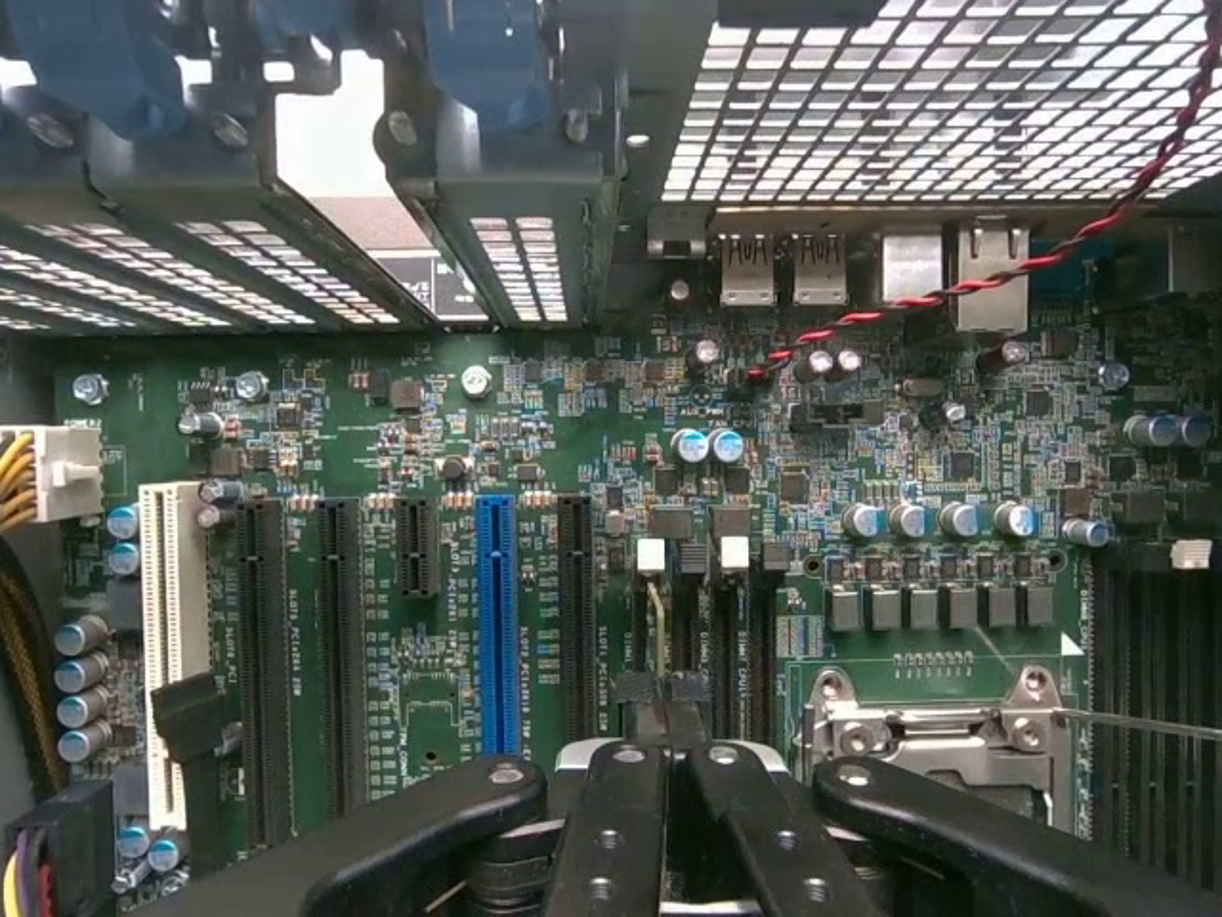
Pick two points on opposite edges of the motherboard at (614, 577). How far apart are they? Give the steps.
Real size ≈ 27.2 cm
Edge pixels: (67, 601), (1090, 558)
Apparent size = √((1090 - 67)² + (601 - 558)²) = 1024 px
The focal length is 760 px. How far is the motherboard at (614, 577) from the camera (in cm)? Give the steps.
Depth = focal length × real size / apparent size = 760 × 27.2 / 1024 = 20.2 cm
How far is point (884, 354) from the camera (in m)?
0.199
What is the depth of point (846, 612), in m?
0.195
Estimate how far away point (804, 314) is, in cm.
19.5
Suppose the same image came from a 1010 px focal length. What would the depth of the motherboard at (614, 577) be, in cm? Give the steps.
Depth = focal length × real size / apparent size = 1010 × 27.2 / 1024 = 26.8 cm
